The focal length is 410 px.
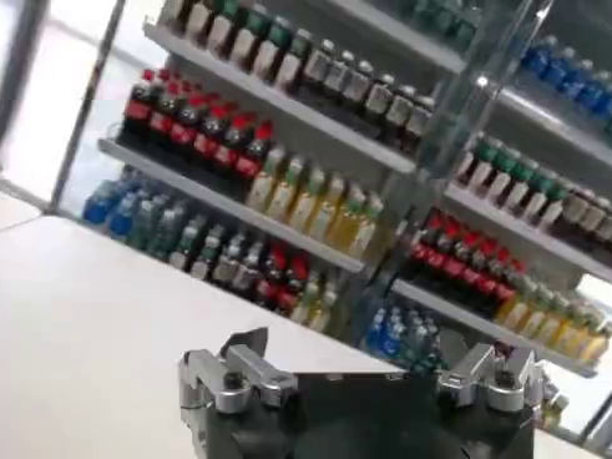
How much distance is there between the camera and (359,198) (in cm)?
133.6

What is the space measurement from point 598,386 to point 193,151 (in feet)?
7.96

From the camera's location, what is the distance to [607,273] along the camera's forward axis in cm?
141.2

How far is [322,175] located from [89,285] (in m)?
0.93

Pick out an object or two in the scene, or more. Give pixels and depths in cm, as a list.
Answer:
- bottle rack [430,187]: 119.9 cm

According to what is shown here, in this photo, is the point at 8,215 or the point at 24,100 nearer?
the point at 8,215

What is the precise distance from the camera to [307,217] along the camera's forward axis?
52.63 inches

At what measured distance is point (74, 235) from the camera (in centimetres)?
57.4

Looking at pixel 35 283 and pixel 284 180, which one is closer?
pixel 35 283

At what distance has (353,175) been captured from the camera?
5.412 ft

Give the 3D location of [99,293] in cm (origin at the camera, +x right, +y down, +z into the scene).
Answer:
(-23.7, 7.4, 48.6)

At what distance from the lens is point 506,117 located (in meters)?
1.49

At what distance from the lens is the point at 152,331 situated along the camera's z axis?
0.47 meters

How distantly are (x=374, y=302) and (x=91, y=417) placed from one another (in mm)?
1027

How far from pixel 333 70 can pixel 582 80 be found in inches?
32.65

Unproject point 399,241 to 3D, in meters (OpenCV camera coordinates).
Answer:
(0.285, 0.036, 1.233)

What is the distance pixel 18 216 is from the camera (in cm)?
55.4
